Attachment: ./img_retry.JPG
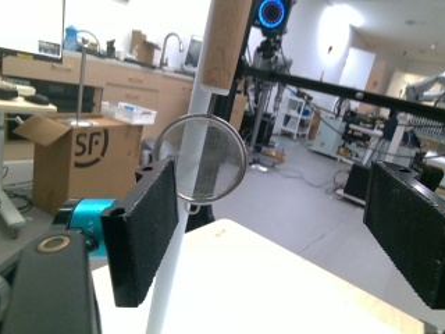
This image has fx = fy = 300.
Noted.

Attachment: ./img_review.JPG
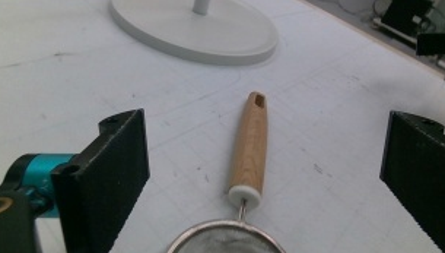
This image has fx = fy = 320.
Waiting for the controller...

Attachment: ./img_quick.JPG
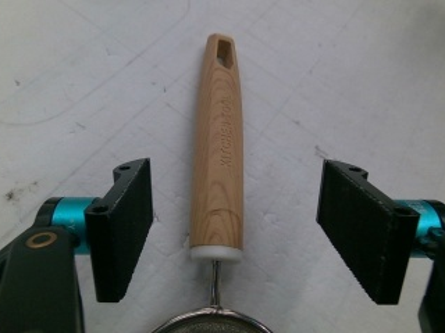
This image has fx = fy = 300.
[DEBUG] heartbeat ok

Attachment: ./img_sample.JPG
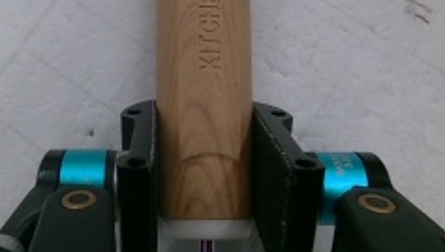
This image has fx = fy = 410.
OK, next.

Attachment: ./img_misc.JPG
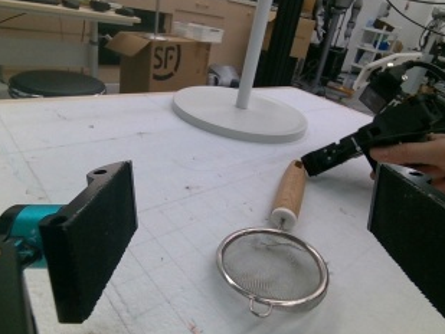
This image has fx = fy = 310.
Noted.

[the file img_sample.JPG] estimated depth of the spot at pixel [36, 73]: 0.1 m
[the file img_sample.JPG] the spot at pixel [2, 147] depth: 0.1 m
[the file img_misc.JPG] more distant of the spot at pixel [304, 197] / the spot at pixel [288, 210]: The spot at pixel [304, 197]
